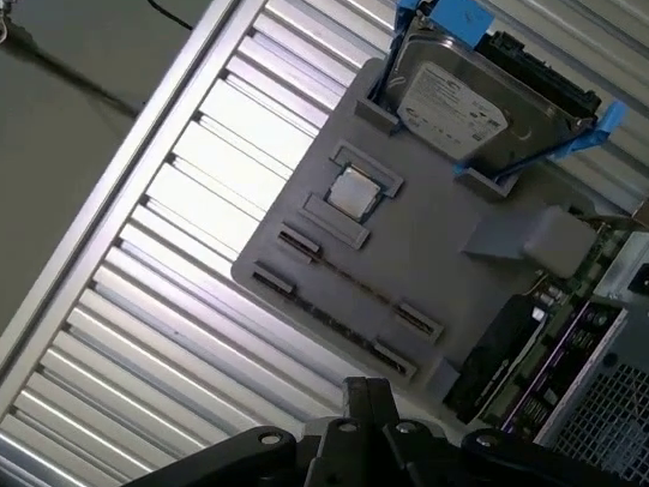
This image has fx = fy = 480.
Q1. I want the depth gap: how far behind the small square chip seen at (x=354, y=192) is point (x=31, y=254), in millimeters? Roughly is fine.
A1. 787 mm

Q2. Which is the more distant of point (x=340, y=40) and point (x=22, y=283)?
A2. point (x=22, y=283)

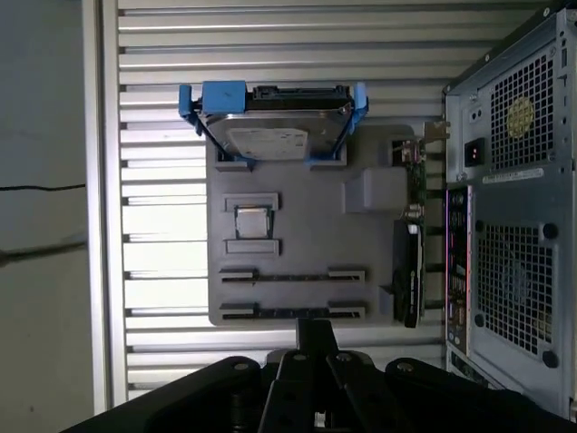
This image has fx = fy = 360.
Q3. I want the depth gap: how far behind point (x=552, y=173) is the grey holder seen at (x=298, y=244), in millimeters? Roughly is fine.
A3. 147 mm

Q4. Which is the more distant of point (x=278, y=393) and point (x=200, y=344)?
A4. point (x=200, y=344)

